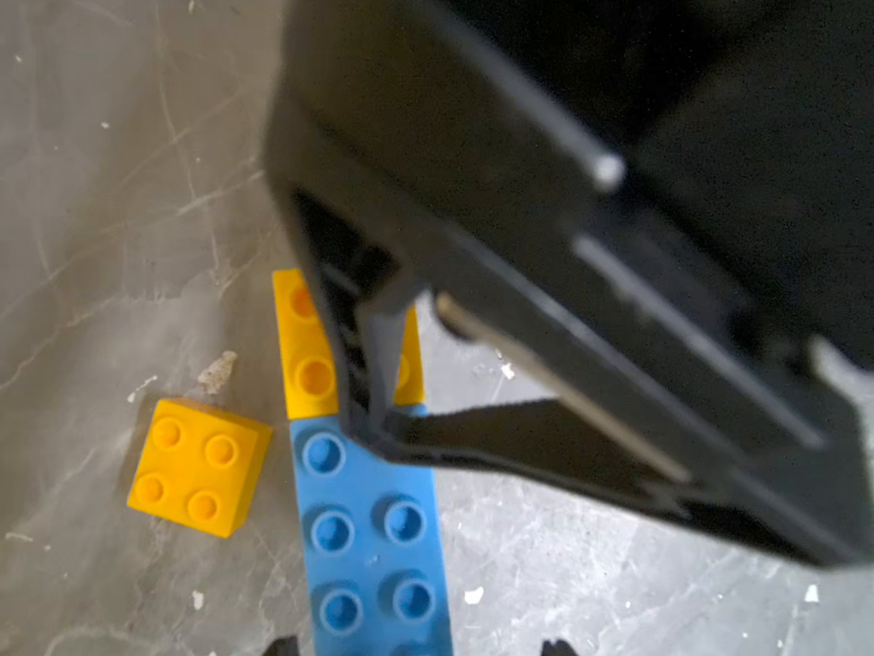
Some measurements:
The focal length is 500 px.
[request] In the image, going from the yellow square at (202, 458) to the blue brick at (375, 572), is the direction up or down? Answer in JSON.
[reply] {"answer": "down"}
[request] right or left: where does the yellow square have to go to get to the blue brick at (375, 572)? Answer in JSON.
[reply] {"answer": "right"}
[request] Is the yellow square too wide for gripper fingers that max out at 7 cm? Answer in JSON.
[reply] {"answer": false}
